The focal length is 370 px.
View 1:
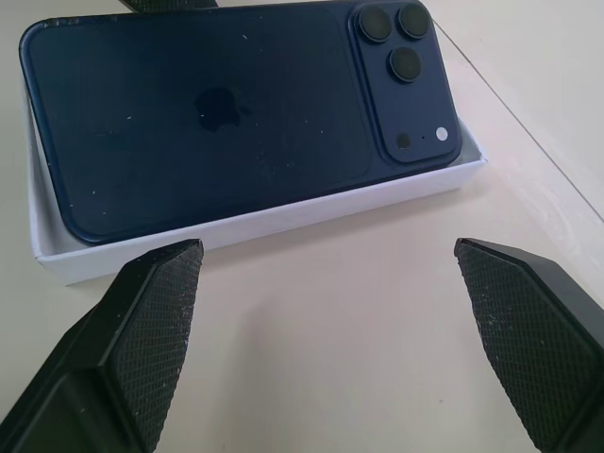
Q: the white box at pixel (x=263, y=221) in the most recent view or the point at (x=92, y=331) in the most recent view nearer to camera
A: point at (x=92, y=331) in the most recent view
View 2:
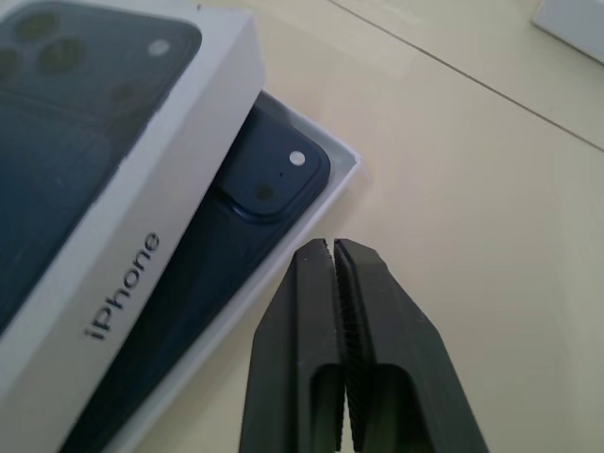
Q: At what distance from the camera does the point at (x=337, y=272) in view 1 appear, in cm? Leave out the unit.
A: 15.3
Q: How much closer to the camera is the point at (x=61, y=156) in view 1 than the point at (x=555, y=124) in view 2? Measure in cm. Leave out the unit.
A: 10.3
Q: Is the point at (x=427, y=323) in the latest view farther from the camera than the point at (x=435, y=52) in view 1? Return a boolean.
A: false
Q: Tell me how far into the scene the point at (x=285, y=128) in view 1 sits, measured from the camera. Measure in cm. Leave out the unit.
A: 13.9
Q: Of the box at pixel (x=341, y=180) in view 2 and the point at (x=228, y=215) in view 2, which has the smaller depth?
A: point at (x=228, y=215) in view 2
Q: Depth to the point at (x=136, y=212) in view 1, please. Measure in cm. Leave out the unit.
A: 12.2
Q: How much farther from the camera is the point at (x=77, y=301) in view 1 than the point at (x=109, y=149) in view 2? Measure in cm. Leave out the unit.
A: 2.8
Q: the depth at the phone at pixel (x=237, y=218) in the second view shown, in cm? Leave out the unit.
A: 13.9
